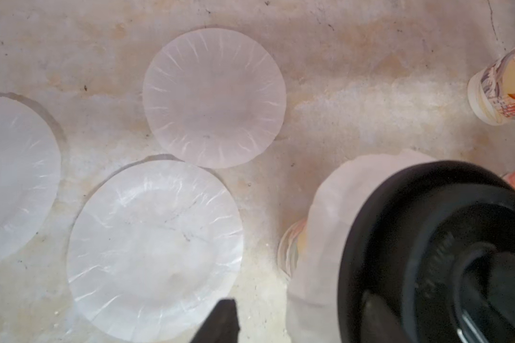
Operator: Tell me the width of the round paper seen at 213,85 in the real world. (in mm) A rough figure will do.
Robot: 118
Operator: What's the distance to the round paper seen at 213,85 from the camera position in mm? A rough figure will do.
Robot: 279
